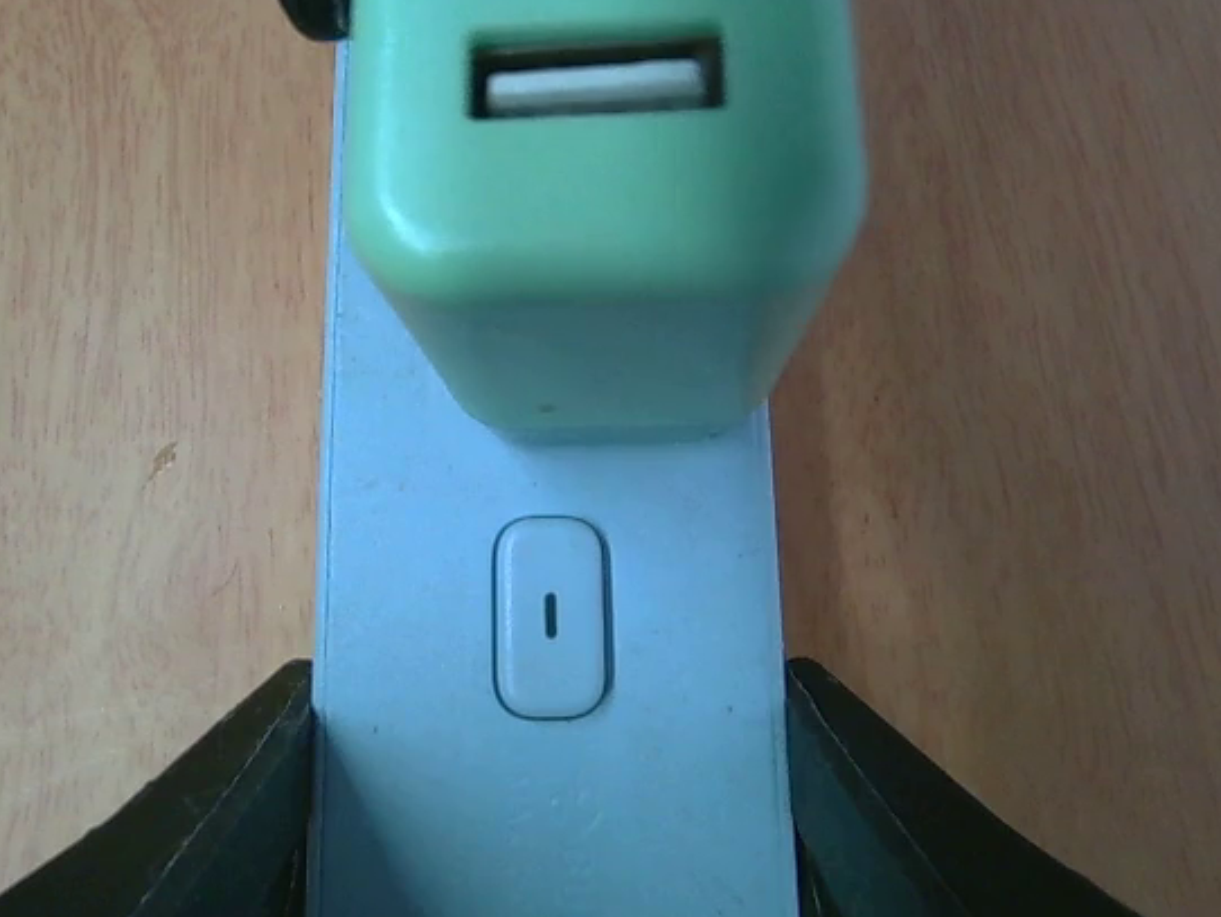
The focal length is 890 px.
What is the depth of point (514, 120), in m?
0.043
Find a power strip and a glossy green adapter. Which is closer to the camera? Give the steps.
Power strip: at (631, 818), depth: about 7.9 cm
Glossy green adapter: at (607, 154), depth: about 4.2 cm
Comparison: 4.2 < 7.9
Closer to the camera: glossy green adapter
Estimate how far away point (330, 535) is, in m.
0.084
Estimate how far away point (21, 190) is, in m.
0.129
